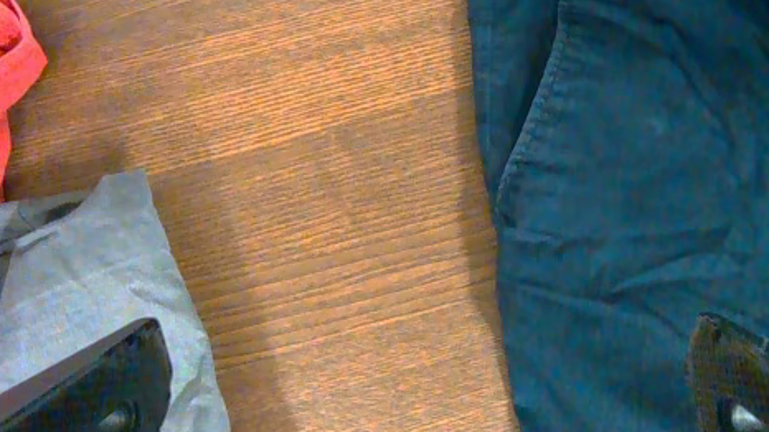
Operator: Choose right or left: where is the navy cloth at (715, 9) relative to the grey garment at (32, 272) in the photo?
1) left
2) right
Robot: 2
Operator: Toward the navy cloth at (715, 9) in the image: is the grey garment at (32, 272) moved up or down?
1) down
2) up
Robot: 2
